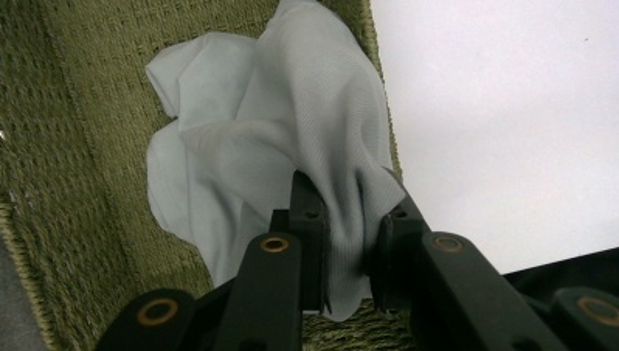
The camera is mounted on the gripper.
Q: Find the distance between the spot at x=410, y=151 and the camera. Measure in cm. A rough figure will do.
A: roughly 33 centimeters
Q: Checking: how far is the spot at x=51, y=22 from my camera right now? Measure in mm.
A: roughly 289 millimeters
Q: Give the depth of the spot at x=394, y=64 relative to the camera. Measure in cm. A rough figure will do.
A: roughly 32 centimeters
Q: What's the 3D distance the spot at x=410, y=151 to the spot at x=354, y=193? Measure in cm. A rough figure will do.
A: roughly 26 centimeters
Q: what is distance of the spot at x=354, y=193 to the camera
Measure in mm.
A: roughly 92 millimeters
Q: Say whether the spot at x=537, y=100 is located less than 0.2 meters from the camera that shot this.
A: nope
